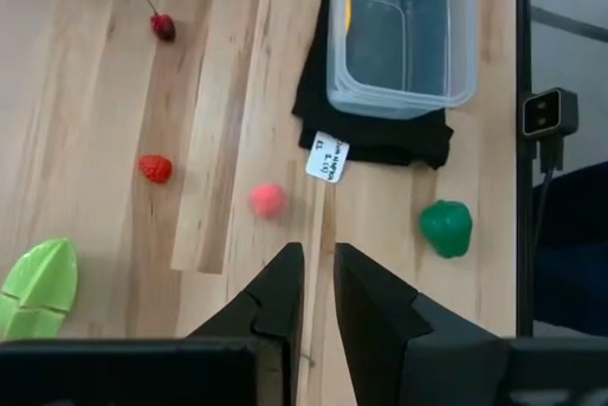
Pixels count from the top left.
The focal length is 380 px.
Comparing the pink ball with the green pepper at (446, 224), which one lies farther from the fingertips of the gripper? the green pepper
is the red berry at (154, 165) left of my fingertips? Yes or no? yes
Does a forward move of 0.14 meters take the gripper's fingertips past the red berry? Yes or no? no
